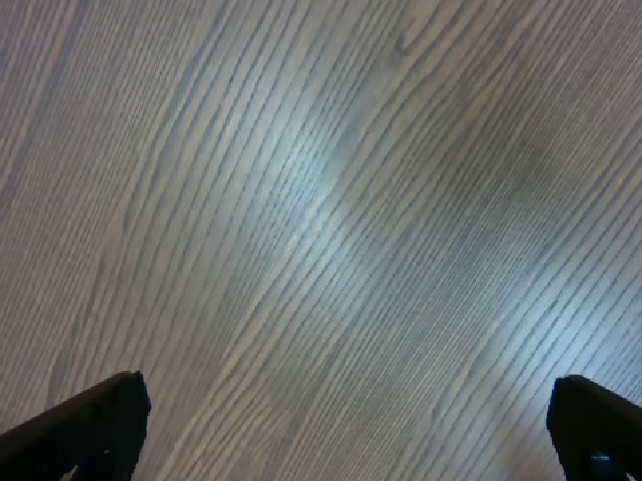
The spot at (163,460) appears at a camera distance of 384 millimetres.
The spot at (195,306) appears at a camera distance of 348 millimetres.
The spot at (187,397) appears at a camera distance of 367 millimetres.
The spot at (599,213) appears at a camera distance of 293 millimetres.
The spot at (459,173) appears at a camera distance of 300 millimetres.
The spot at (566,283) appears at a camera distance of 307 millimetres.
